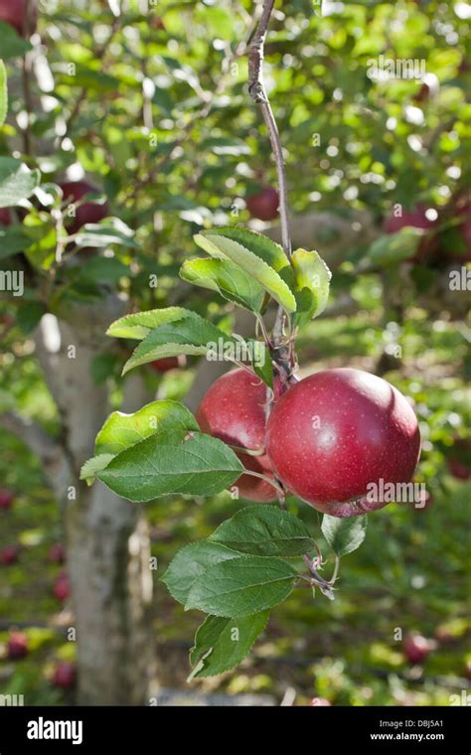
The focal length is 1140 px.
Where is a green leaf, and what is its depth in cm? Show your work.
Pixel: (172, 467)
Edge pixels: (97, 475), (238, 461)
Apparent span = sqrt((238 - 97)^2 + (475 - 461)^2) = 142 px
Real span ≈ 7.1 cm
Distance from the camera = focal length * real span / apparent span = 1140 * 7.1 / 142 = 57.0 cm
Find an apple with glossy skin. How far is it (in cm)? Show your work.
Pixel: (342, 437)
Edge pixels: (266, 449), (417, 427)
Apparent span = sqrt((417 - 266)^2 + (449 - 427)^2) = 153 px
Real span ≈ 7.6 cm
Distance from the camera = focal length * real span / apparent span = 1140 * 7.6 / 153 = 56.6 cm
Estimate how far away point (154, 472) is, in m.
0.567
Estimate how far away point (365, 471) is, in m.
0.568
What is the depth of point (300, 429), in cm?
56.4
